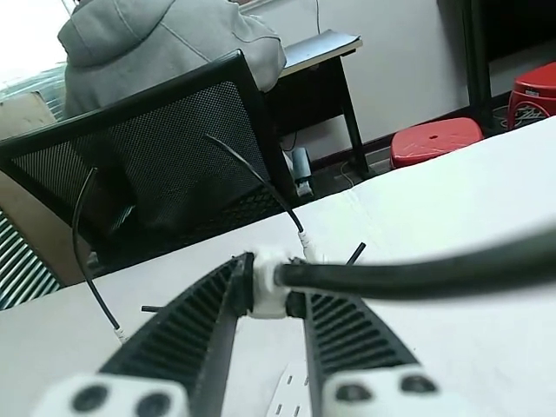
depth check: the spot at pixel (459,146) beyond the spot at pixel (357,191)? True or false?
true
am i right that the spot at pixel (157,115) is further from camera than the spot at pixel (361,151)
True or false?
false
Checking: how far is the spot at pixel (241,168) from my camera right now?
~72.1 cm
